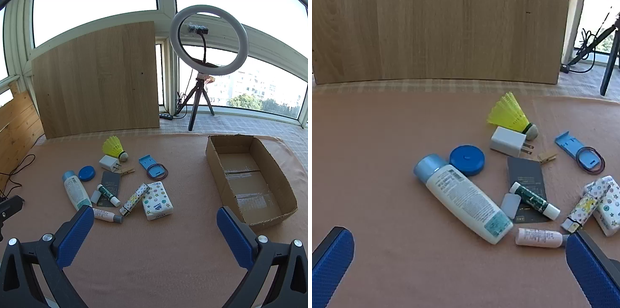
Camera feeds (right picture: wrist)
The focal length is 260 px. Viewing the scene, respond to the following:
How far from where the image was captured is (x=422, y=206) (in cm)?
32.1

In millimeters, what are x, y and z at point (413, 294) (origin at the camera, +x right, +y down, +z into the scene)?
(-56, 151, 243)

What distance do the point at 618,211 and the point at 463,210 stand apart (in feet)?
0.66

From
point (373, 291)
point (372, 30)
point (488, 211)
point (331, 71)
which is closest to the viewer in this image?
point (373, 291)

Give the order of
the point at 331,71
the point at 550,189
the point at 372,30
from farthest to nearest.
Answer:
the point at 331,71, the point at 372,30, the point at 550,189

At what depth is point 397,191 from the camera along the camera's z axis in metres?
0.33

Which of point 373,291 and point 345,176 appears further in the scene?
point 345,176

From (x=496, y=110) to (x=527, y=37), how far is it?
19.8cm

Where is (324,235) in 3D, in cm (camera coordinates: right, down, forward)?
(-17.9, 10.4, 28.1)

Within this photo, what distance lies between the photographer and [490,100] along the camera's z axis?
1.568 feet

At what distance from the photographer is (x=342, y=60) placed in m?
0.49

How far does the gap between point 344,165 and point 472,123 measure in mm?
218

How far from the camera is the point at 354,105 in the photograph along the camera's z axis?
46.1cm

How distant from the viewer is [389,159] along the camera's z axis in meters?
0.37

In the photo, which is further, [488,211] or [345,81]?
[345,81]

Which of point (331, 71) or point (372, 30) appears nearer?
point (372, 30)

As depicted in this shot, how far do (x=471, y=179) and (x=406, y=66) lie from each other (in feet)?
0.97

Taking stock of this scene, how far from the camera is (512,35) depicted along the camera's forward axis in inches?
18.42

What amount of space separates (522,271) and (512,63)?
1.311 ft

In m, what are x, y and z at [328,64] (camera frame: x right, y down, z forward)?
(-0.303, -0.198, 0.488)

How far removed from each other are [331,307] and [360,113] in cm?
33.6

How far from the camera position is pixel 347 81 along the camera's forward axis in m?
0.52

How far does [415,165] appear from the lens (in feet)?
1.10
